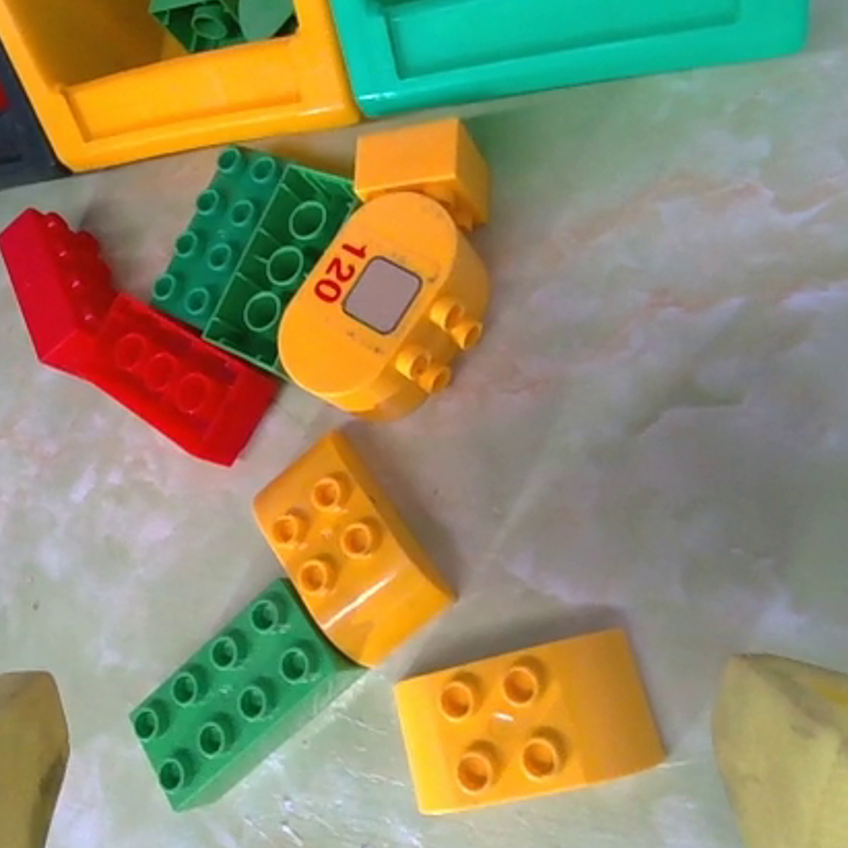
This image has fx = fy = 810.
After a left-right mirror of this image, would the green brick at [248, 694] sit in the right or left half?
right
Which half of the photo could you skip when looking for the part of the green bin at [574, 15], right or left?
left
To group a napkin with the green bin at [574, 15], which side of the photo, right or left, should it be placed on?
right
